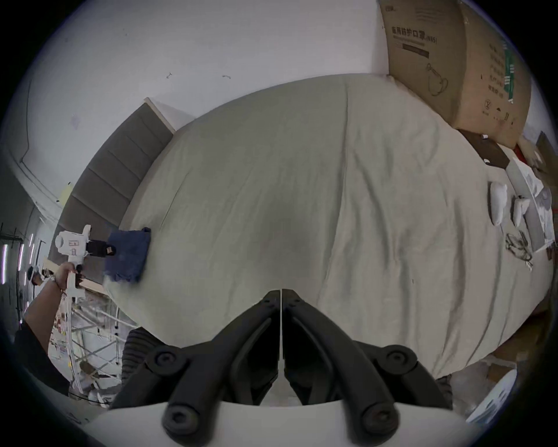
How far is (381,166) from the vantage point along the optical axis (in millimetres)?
281

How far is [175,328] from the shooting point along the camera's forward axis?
0.844 feet

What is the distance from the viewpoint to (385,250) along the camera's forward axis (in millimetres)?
214

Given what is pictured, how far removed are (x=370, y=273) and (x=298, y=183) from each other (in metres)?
0.214

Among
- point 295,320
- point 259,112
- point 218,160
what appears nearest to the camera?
point 295,320

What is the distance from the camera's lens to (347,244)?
9.38 inches

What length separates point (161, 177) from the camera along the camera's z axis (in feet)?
2.001

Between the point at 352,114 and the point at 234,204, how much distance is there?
0.428 meters

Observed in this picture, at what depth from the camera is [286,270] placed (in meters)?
0.251

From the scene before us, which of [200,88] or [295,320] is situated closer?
[295,320]

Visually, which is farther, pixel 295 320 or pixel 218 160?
pixel 218 160

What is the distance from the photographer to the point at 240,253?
0.955ft

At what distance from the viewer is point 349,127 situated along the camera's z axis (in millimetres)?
365

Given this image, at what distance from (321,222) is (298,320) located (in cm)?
21.2

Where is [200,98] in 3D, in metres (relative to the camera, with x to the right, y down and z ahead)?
(-0.511, -0.815, 0.790)

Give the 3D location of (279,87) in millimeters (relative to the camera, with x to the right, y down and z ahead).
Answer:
(4, -738, 695)

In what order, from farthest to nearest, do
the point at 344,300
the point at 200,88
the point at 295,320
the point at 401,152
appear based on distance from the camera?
1. the point at 200,88
2. the point at 401,152
3. the point at 344,300
4. the point at 295,320

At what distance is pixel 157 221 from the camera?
45.0 cm

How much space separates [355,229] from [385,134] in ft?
0.928

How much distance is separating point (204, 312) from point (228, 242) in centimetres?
14.3

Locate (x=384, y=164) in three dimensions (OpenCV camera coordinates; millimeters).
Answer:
(216, -121, 281)

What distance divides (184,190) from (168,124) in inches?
37.24

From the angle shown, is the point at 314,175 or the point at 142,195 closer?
the point at 314,175
